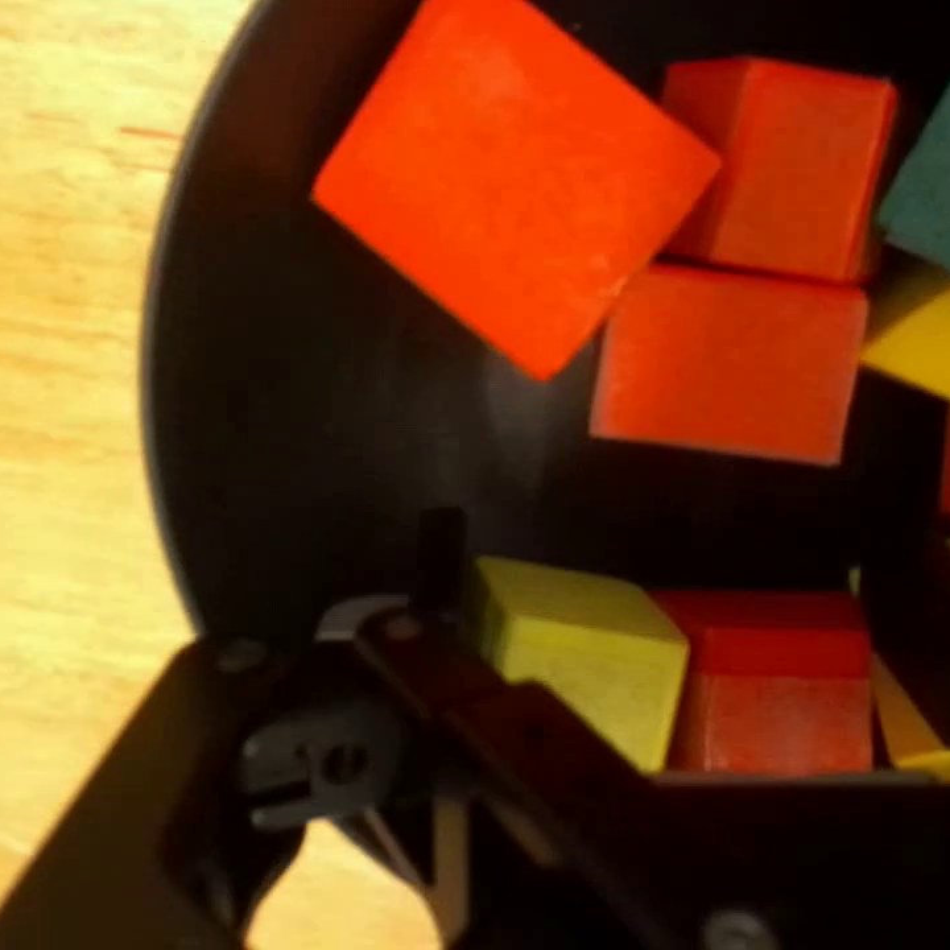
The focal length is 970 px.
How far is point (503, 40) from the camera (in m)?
0.121
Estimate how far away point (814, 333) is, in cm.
13.3
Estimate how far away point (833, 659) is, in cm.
15.4
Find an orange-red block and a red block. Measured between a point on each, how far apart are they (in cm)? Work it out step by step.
Orange-red block: pixel (516, 180), depth ≈ 12.5 cm
Red block: pixel (732, 345), depth ≈ 13.4 cm
Offset in the image plane ≈ 3.6 cm
Depth offset = 13.4 − 12.5 = 0.9 cm
Total distance = √(offset in the image plane² + depth offset²) = √(3.6² + 0.9²) = 3.7 cm
